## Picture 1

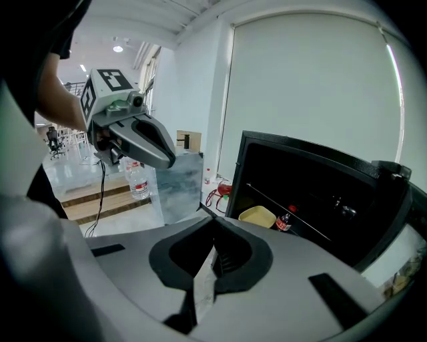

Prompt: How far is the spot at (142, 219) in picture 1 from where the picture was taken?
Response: 104.2 cm.

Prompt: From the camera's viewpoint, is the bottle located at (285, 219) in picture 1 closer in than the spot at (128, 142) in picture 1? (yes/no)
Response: No.

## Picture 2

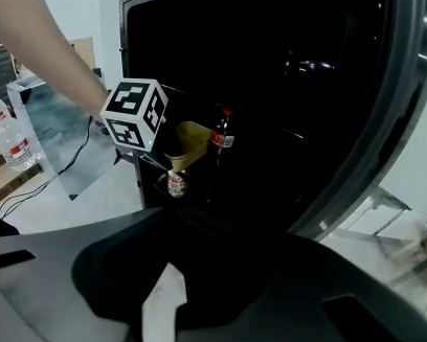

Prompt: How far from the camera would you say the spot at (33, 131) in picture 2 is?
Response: 46.4 cm.

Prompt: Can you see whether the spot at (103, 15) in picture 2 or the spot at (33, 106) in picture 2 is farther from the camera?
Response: The spot at (103, 15) in picture 2.

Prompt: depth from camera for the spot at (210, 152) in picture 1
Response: 118.4 cm.

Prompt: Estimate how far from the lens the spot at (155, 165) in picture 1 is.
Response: 13.6 cm.

